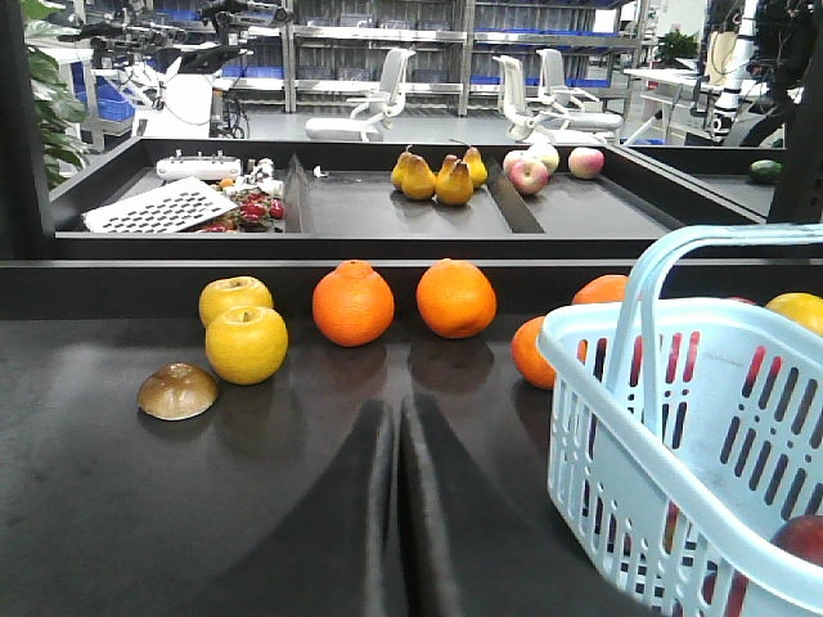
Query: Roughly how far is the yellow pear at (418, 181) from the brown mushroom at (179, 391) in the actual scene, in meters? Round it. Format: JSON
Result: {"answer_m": 0.79}
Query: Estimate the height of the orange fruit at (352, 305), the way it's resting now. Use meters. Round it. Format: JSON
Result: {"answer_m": 0.08}
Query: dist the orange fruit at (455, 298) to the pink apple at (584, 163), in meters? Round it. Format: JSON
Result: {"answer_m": 0.90}
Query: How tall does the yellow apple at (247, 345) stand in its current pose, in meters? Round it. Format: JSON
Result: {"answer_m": 0.06}
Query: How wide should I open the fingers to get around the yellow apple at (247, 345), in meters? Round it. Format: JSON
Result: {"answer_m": 0.08}
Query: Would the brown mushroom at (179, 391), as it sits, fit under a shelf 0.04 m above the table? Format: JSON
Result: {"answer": true}
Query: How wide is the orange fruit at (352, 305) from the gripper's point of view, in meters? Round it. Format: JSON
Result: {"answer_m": 0.09}
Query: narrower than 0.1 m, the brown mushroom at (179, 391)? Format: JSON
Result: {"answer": true}
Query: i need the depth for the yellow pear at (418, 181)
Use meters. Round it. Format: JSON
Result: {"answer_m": 1.28}
